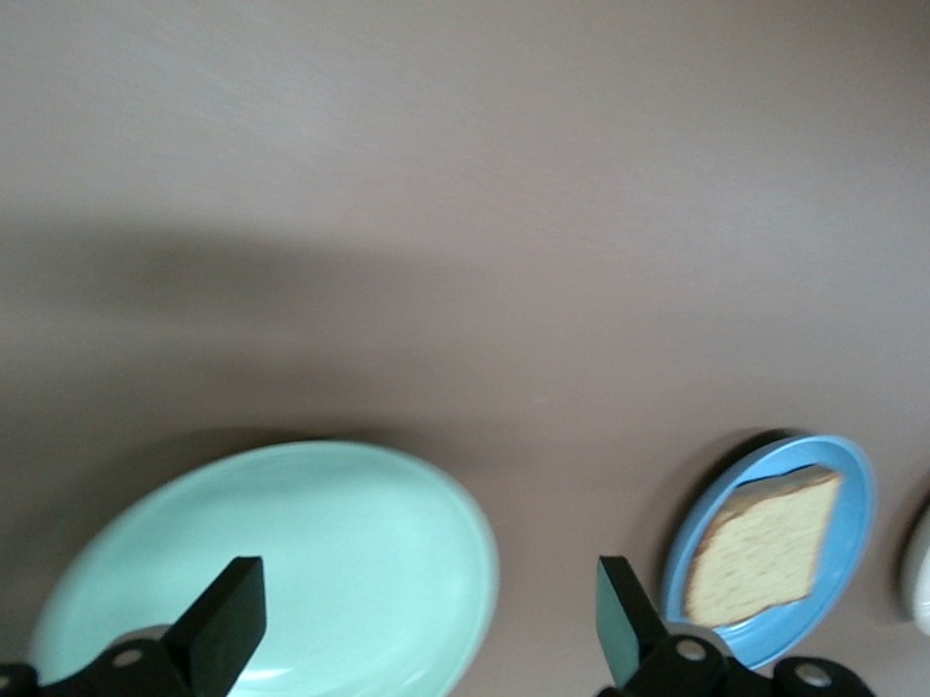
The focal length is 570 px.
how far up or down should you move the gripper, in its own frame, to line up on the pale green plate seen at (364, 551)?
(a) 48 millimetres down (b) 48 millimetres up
a
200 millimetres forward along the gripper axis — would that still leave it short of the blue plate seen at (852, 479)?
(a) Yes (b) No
a
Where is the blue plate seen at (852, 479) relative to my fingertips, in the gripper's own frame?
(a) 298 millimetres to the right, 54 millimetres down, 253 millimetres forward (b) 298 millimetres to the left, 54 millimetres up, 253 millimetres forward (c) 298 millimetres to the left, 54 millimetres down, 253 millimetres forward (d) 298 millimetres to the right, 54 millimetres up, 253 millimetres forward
a
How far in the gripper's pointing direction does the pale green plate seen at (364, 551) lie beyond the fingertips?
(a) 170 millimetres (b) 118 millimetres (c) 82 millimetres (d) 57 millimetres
b
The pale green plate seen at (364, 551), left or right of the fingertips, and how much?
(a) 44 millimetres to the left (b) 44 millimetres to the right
a
